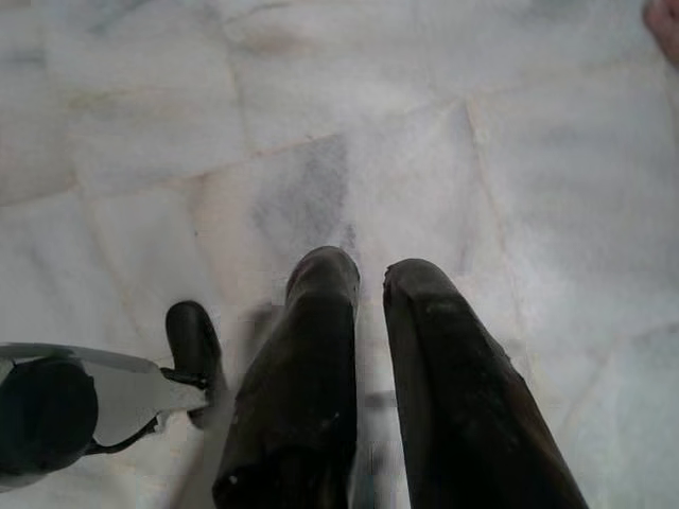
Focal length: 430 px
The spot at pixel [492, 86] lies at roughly 62.6 centimeters from the camera.
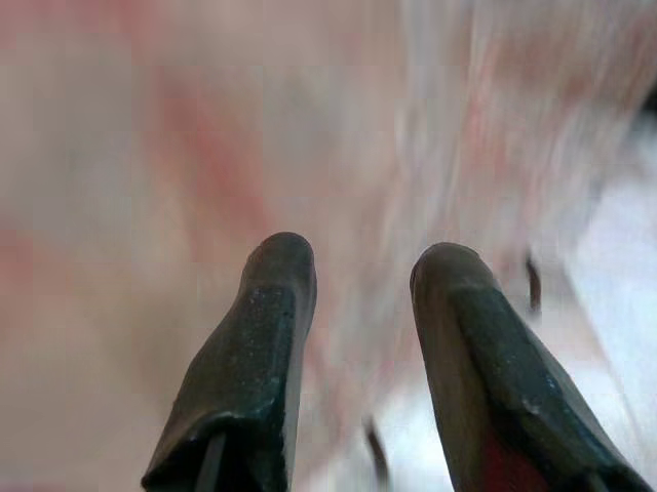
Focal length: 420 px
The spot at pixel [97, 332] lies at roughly 13.8 centimeters from the camera.
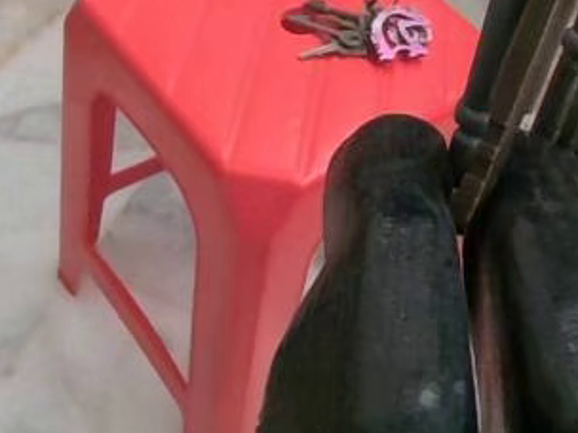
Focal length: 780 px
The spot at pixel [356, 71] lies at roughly 58.3 centimeters from the camera.
